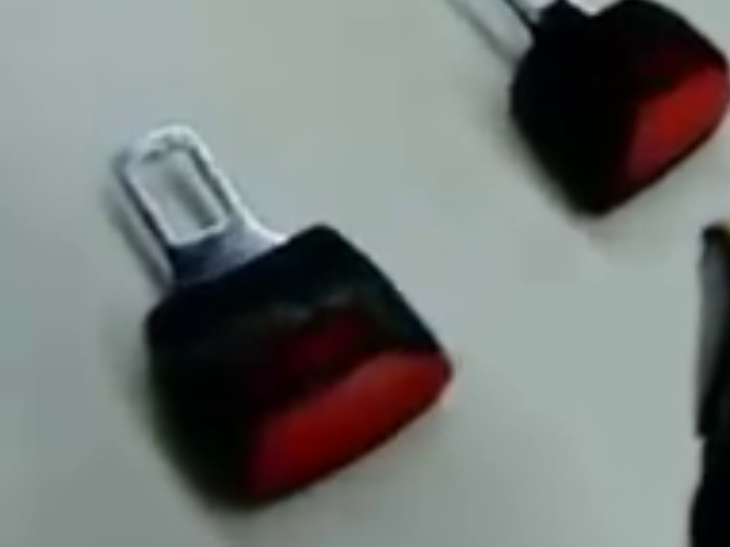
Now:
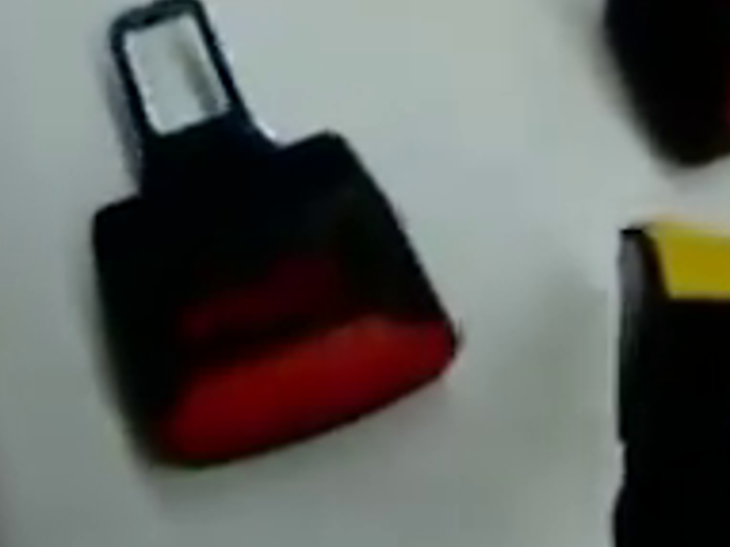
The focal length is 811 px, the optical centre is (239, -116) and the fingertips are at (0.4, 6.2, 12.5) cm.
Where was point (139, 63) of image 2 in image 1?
[146, 191]
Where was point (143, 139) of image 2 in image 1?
[164, 251]
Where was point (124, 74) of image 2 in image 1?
[133, 200]
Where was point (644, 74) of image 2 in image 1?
[549, 149]
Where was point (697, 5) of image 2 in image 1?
[589, 90]
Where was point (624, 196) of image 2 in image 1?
[548, 247]
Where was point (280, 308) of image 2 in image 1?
[316, 357]
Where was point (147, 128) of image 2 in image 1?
[165, 242]
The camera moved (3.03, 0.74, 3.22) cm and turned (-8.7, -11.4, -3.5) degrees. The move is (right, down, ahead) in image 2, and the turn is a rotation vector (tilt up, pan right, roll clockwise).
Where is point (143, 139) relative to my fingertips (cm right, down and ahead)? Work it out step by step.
Same point in image 1: (164, 251)
Lens distortion: large, but it mostly cancels out here
With the camera's turn undone = (164, 251) rotated by (8.7, 11.4, 3.5) degrees = (308, 111)
Shift in x = 308 - 143 = 165 px
Pixels from centre = 308 - 239 = 69 px
Depth = (focal length · move right - pixels from centre · move ahead) / shift = (811 · 3.03 - 69 · 3.22) / 165 = (2457.33 - 222.18) / 165 = 2235.15 / 165 = 13.5 cm
Right of the camera ≈ -1.7 cm
Down from the camera ≈ 4.4 cm
From the fingertips = (right, down, depth) - fingertips = (-1.7, 4.4, 13.5) - (0.4, 6.2, 12.5) = (-2.1, -1.8, 1.0) cm
Between the fingers? maybe
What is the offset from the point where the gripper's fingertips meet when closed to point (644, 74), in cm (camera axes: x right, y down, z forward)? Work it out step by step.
Same point in image 1: (549, 149)
Lens distortion: too large to triangulate
Depth by eye ≈ 14.4 cm
Right of the camera ≈ 8.1 cm
Down from the camera ≈ 3.8 cm
From the fingertips = (right, down, depth) - fingertips = (8.1, 3.8, 14.4) - (0.4, 6.2, 12.5) = (7.7, -2.4, 1.9) cm
Between the fingers? no
